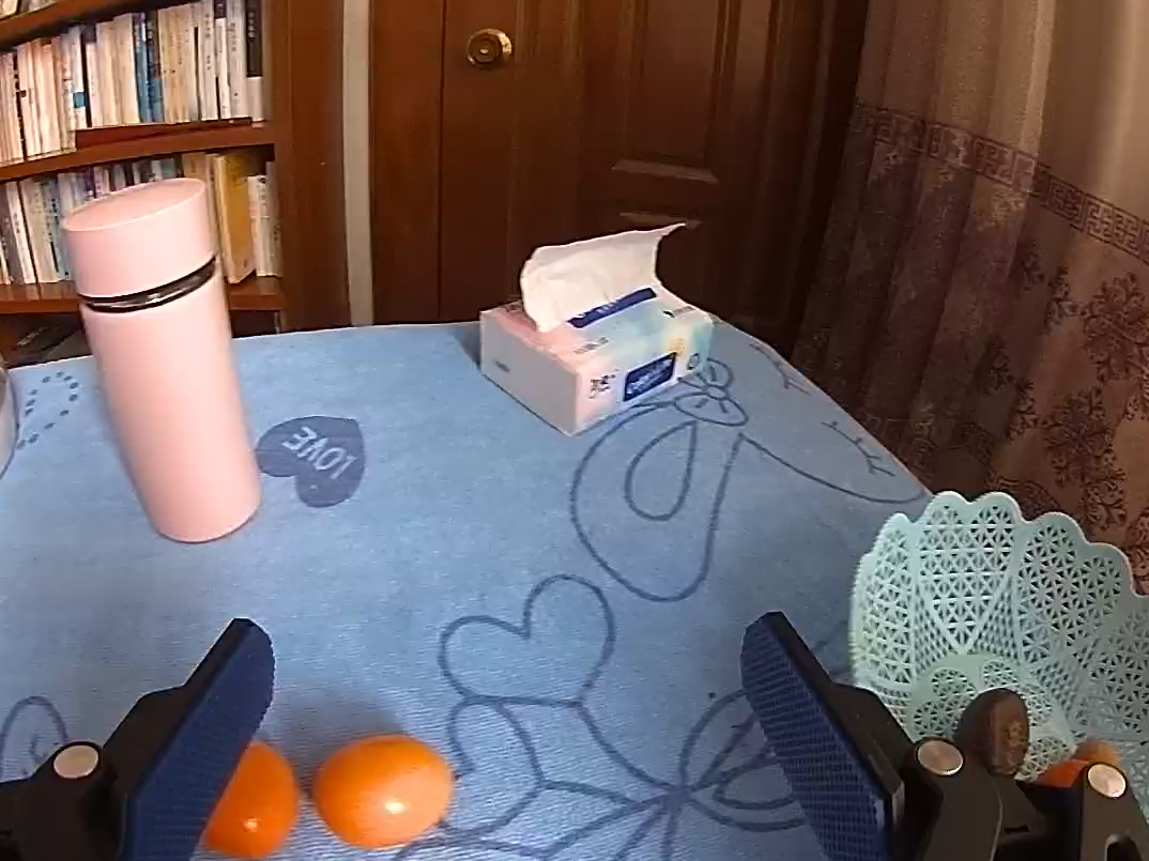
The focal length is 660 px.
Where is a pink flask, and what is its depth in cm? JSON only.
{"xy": [141, 250], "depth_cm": 21.0}
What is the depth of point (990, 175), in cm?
57.2
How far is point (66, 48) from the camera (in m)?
0.767
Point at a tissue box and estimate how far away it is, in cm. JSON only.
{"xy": [581, 371], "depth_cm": 35.4}
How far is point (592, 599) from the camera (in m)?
0.277
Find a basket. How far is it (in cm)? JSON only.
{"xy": [968, 598], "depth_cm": 25.6}
